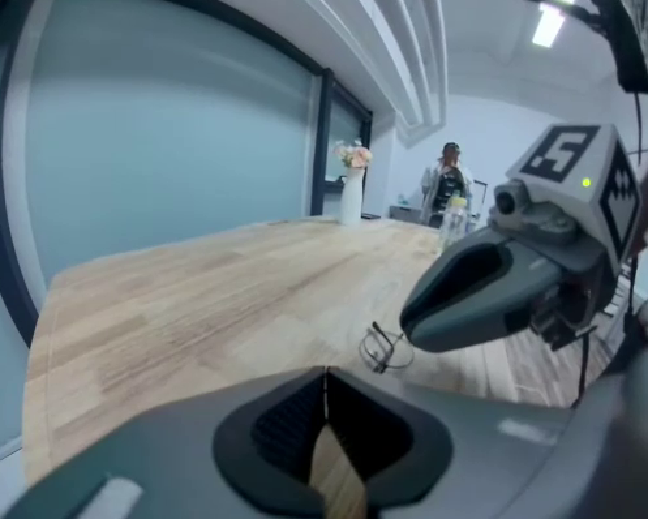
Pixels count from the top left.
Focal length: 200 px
[request] What's the camera's distance to the spot at pixel (318, 275) (cm)?
[reply] 34.8 centimeters
[request] Between the spot at pixel (347, 137) and the spot at pixel (266, 202), which is nearer the lens?
[reply] The spot at pixel (266, 202)
[request] Of the spot at pixel (467, 118) and the spot at pixel (254, 299), which sits deeper in the scene?
[reply] The spot at pixel (467, 118)
[request] What's the range from the camera to the spot at pixel (168, 278) (cm)?
[reply] 28.2 centimeters
[request] In this picture, how far from the camera is the spot at pixel (258, 98) (cm)?
[reply] 92.9 centimeters
[request] If I drew a straight line from the spot at pixel (467, 118) to the spot at pixel (254, 299), how long would it be (cm)?
[reply] 360.3 centimeters
